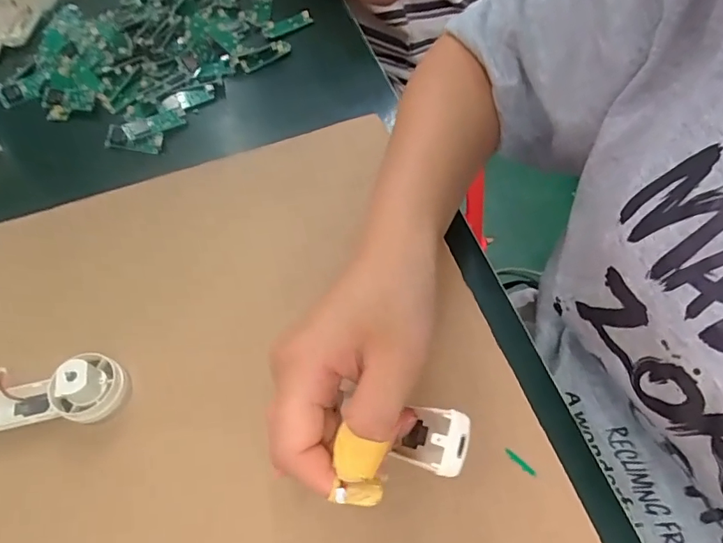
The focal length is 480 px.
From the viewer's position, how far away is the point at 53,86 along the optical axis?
46.0 centimetres

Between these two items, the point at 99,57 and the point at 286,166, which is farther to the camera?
the point at 99,57

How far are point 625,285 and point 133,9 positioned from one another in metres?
0.529

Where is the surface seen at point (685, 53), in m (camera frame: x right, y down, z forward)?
(0.147, -0.097, 0.222)

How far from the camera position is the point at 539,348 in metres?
0.338

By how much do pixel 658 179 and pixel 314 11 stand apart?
1.368 ft

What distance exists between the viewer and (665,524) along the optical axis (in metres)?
0.257

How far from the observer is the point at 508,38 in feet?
0.960

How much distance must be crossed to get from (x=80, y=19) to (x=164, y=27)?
106 millimetres

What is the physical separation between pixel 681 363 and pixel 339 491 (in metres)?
0.157

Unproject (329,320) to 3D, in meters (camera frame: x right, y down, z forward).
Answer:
(-0.013, 0.022, 0.206)

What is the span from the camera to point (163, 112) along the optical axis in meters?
0.435

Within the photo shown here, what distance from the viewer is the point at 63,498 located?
271 mm

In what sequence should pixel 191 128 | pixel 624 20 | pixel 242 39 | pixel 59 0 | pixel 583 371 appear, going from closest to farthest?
1. pixel 624 20
2. pixel 583 371
3. pixel 191 128
4. pixel 242 39
5. pixel 59 0

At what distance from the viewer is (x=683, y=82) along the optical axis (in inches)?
8.67

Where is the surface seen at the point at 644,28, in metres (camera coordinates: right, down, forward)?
(0.133, -0.112, 0.231)

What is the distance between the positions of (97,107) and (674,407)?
49.3 cm

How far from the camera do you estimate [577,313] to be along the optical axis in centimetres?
27.3

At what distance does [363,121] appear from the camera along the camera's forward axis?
40.9 centimetres

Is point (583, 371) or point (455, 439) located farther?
point (583, 371)

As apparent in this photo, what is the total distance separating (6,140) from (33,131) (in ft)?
0.073

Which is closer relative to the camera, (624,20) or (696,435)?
(696,435)

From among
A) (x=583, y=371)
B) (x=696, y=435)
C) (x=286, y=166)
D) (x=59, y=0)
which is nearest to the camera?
(x=696, y=435)
